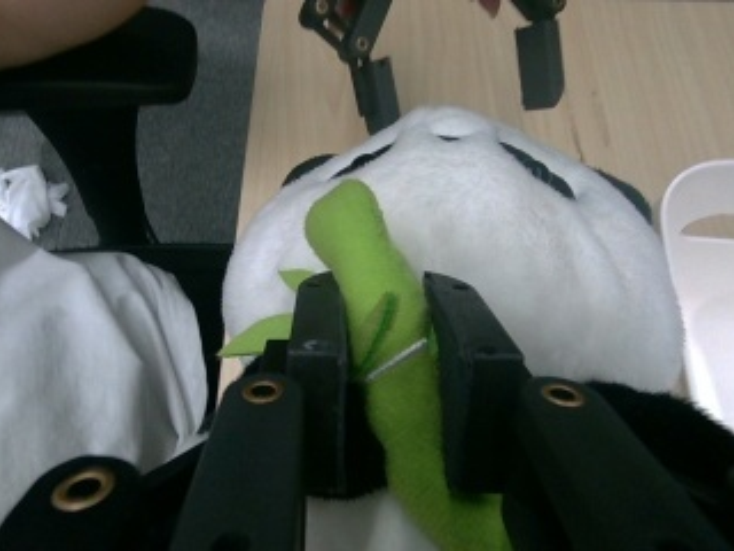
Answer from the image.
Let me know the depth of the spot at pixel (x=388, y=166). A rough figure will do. ~14 cm
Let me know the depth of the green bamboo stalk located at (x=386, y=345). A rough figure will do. ~9 cm
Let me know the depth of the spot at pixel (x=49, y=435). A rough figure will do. ~31 cm
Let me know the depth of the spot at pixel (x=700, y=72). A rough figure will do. ~45 cm
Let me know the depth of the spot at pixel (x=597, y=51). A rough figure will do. ~45 cm
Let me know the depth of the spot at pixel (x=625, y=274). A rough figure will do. ~14 cm
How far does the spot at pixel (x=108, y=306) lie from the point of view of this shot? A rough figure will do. ~38 cm
